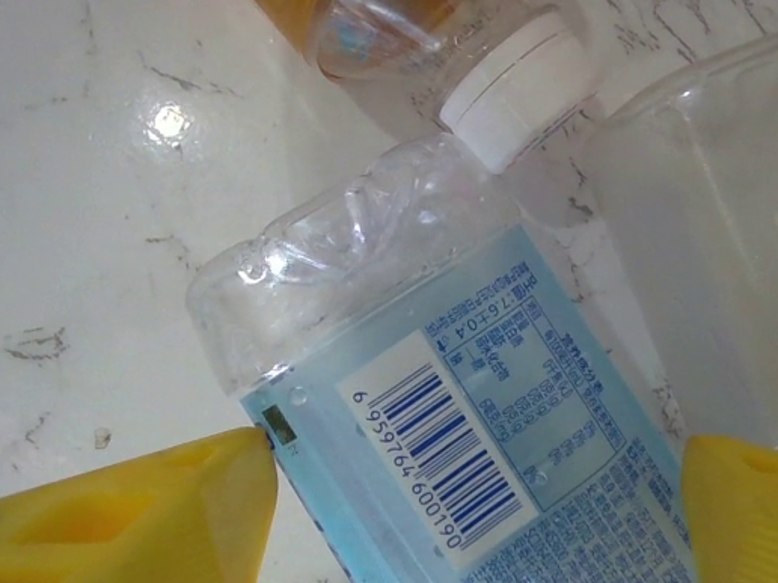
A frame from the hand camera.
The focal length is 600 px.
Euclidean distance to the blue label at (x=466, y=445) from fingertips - 9 mm
